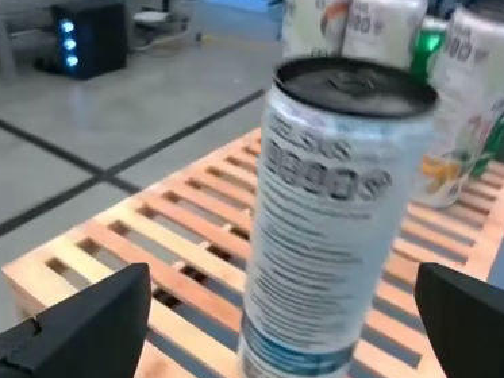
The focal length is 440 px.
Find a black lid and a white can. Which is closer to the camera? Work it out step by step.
Black lid: at (349, 87), depth: about 14.8 cm
White can: at (388, 12), depth: about 31.6 cm
Depths: 14.8 < 31.6
Closer: black lid
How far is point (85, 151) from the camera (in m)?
2.262
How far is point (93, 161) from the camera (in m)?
2.192
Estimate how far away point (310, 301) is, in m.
0.173
